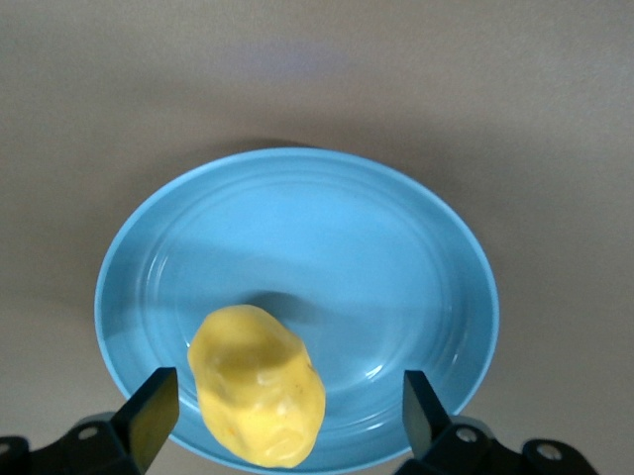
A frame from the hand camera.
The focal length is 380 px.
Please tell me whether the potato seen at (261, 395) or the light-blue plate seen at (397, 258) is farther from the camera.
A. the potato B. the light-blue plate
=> B
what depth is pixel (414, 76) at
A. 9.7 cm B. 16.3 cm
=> B
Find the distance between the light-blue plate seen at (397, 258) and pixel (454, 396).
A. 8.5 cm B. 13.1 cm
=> A
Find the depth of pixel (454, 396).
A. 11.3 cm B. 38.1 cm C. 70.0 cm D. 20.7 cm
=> D
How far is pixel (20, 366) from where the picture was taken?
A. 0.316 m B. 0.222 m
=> B
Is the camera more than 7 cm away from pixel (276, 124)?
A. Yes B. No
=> A
